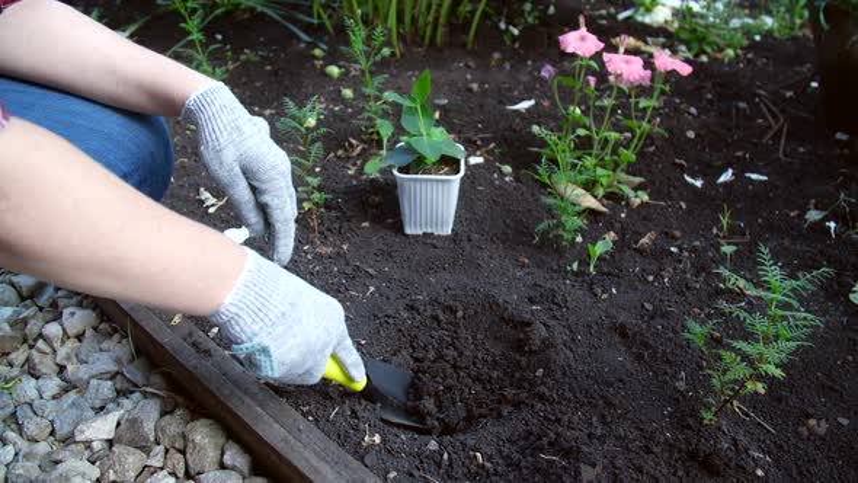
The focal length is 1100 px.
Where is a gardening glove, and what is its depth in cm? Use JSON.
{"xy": [246, 165], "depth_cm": 105.9}
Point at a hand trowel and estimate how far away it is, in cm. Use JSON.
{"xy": [380, 389], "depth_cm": 110.9}
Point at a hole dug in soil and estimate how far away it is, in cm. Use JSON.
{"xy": [476, 365], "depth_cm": 115.2}
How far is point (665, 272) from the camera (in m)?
1.268
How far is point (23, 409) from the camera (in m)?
1.160
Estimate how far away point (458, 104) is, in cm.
156.1
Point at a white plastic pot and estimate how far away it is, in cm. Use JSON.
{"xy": [428, 201], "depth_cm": 127.5}
